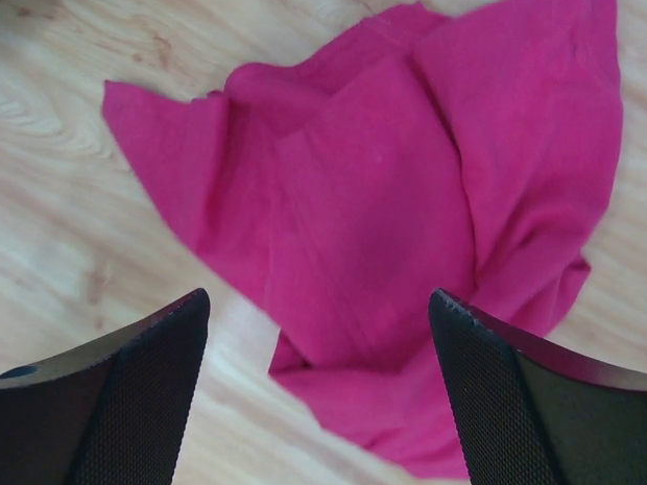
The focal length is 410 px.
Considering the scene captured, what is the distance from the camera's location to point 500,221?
0.24 meters

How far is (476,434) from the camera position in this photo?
0.10m

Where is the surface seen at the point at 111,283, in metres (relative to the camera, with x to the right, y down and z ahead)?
(-0.163, 0.031, 0.308)

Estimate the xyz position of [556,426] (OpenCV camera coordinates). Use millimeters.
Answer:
(40, 31, 68)

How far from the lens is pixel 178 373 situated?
4.51 inches

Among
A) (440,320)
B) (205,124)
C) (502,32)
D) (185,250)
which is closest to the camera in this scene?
(440,320)

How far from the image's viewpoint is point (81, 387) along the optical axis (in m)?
0.07

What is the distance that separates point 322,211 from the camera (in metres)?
0.24

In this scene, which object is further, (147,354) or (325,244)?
(325,244)

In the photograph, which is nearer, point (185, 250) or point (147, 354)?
point (147, 354)

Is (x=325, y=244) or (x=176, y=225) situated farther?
(x=176, y=225)

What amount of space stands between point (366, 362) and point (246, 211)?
125mm

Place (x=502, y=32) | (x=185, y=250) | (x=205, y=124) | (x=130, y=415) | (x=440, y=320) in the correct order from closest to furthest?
(x=130, y=415)
(x=440, y=320)
(x=502, y=32)
(x=205, y=124)
(x=185, y=250)

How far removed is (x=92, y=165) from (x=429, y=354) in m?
0.27

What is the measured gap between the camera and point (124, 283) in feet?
1.01

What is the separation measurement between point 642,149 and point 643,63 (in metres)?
0.05

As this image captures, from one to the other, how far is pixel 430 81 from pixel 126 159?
0.693ft

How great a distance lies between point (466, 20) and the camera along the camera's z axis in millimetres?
227

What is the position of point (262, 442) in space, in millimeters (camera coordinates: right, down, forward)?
(-46, 152, 305)

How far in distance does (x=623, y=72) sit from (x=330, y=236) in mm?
212

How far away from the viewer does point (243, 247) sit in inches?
10.71

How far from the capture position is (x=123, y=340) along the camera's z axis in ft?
0.30

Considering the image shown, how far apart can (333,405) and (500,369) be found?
0.543ft
